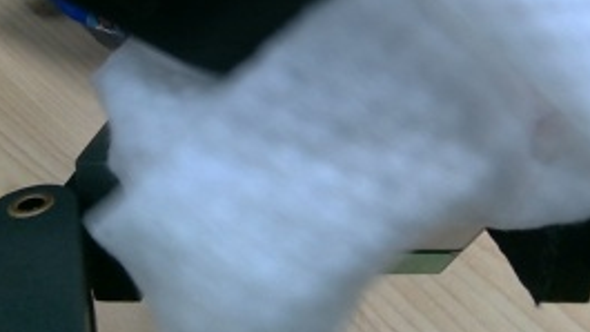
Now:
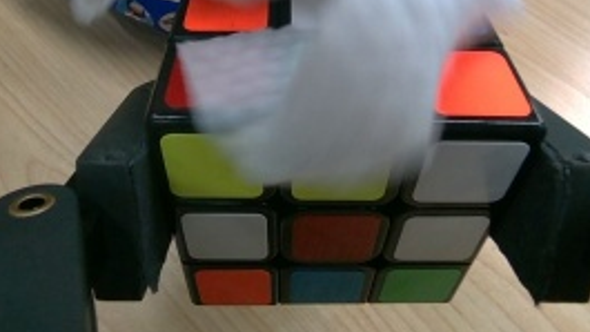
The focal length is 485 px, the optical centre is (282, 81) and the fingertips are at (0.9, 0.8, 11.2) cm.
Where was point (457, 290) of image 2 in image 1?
[448, 267]
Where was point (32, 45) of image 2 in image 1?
[6, 68]
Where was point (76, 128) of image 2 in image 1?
[55, 148]
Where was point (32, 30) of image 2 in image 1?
[6, 53]
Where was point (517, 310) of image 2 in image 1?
[519, 295]
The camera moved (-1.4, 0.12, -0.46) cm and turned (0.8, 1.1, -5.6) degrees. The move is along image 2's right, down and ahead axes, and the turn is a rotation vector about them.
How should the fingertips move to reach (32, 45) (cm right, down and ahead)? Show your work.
In image 1: (6, 68)
Lens distortion: small
Without the rotation = (6, 68) rotated by (-0.8, -1.1, 5.6) degrees = (-4, 47)
Disparity in x = -4 - 32 = -36 px
Pixels from centre = -4 - 282 = -286 px
Depth = (focal length * move right - pixels from centre * move ahead) / disparity = (485 * (-1.4) - (-286) * (-0.46)) / (-36) = (-679 - 131.56) / (-36) = -810.56 / (-36) = 22.5 cm
Right of the camera = (x - centre x) * depth / focal length = (32 - 282) * 22.5 / 485 = -11.6 cm
Down from the camera = (y - centre y) * depth / focal length = (45 - 81) * 22.5 / 485 = -1.7 cm
From the fingertips = (right, down, depth) - fingertips = (-11.6, -1.7, 22.5) - (0.9, 0.8, 11.2) = (-12.5, -2.5, 11.3) cm
If I closed now, would that point be between the fingertips? no
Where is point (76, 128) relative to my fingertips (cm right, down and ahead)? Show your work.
In image 1: (55, 148)
Lens distortion: small
Without the rotation = (55, 148) rotated by (-0.8, -1.1, 5.6) degrees = (37, 132)
Disparity in x = 37 - 76 = -39 px
Pixels from centre = 37 - 282 = -245 px
Depth = (focal length * move right - pixels from centre * move ahead) / disparity = (485 * (-1.4) - (-245) * (-0.46)) / (-39) = (-679 - 112.7) / (-39) = -791.7 / (-39) = 20.3 cm
Right of the camera = (x - centre x) * depth / focal length = (76 - 282) * 20.3 / 485 = -8.6 cm
Down from the camera = (y - centre y) * depth / focal length = (128 - 81) * 20.3 / 485 = 2.0 cm
From the fingertips = (right, down, depth) - fingertips = (-8.6, 2.0, 20.3) - (0.9, 0.8, 11.2) = (-9.5, 1.2, 9.1) cm
If I closed now, would that point be between the fingertips? no
